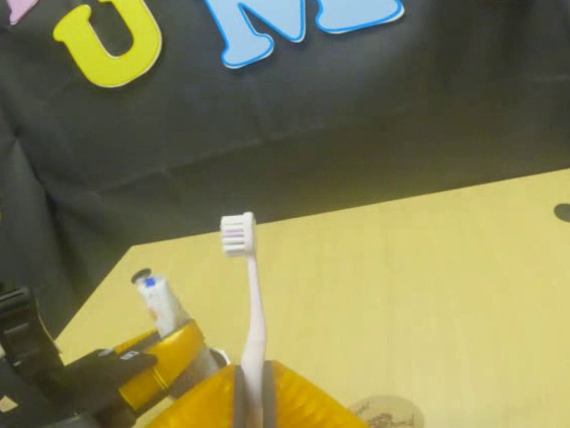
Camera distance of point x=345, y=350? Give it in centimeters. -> ~36.0 cm.
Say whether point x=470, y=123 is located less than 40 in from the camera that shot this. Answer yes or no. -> Yes.
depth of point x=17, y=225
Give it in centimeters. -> ~76.8 cm.
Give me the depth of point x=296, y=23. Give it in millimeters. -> ~486 mm.
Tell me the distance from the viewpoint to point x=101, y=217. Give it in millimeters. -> ~896 mm.
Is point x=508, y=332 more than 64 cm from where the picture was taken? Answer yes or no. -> No.
